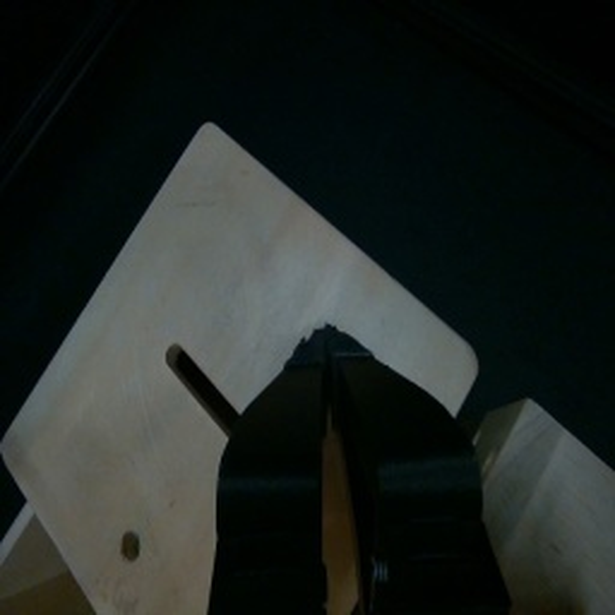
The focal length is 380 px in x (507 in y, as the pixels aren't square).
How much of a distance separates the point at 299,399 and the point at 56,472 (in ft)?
0.465

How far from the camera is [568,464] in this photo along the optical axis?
0.415ft

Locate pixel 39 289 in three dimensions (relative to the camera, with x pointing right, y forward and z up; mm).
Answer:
(-260, 363, 14)

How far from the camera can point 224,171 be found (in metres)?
0.190

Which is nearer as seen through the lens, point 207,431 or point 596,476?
point 596,476

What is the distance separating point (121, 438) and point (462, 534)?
150 mm

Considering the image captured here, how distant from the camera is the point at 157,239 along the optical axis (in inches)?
7.46

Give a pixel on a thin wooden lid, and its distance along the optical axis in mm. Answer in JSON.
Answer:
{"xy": [241, 337], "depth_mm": 168}

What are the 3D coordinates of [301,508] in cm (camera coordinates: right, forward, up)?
(-0.1, 7.0, -2.8)

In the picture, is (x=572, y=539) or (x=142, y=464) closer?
(x=572, y=539)

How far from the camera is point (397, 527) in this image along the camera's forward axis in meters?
0.071

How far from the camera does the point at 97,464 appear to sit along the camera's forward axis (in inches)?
6.61

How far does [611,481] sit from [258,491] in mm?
122

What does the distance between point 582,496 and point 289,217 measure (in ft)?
0.451

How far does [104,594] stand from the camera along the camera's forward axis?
154 mm

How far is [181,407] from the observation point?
0.166 m

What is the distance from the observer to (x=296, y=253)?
17.2 cm
